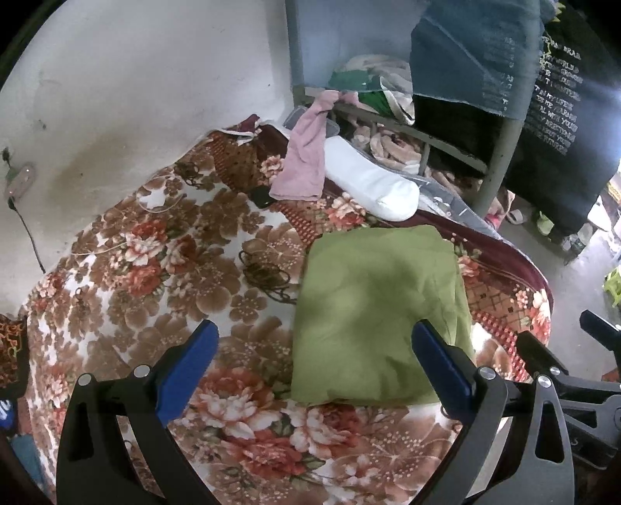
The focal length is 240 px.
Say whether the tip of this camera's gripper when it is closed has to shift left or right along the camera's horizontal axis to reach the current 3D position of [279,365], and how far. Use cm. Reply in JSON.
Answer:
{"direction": "left", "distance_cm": 7.0}

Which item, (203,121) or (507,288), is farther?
(203,121)

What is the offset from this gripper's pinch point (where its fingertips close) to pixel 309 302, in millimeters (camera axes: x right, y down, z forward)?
(-11, 48, 298)

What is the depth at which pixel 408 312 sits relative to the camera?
0.383 metres

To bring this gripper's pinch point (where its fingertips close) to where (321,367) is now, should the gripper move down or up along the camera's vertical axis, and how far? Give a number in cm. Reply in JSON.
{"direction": "down", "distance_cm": 13.7}

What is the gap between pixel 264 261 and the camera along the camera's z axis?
1.934ft

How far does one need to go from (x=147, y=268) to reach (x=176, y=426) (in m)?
0.465

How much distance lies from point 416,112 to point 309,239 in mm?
544

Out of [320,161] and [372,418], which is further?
[320,161]

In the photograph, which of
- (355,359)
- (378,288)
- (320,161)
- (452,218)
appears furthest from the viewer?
(320,161)

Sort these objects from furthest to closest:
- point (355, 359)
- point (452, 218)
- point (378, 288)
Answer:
1. point (452, 218)
2. point (378, 288)
3. point (355, 359)

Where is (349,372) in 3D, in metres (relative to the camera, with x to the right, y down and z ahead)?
(0.050, 0.172, 0.327)

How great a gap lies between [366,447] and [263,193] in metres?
0.724

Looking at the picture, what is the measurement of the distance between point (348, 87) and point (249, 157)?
0.463m

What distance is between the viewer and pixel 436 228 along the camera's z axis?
550 millimetres

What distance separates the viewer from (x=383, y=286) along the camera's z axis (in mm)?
413

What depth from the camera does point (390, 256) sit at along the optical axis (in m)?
0.434

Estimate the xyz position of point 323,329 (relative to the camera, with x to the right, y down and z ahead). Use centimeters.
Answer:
(1.4, 12.0, 38.6)

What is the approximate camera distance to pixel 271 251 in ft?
1.996

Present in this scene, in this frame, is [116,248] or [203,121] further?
[203,121]

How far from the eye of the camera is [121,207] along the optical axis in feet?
2.085

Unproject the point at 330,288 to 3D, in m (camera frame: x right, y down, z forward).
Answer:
(0.027, 0.056, 0.432)

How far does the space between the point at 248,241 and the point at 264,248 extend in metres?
0.055

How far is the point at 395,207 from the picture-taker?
1.864ft

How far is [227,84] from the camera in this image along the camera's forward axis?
690mm

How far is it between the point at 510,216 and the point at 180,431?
2.075 meters

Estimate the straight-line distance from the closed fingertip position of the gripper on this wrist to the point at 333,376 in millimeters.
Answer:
248
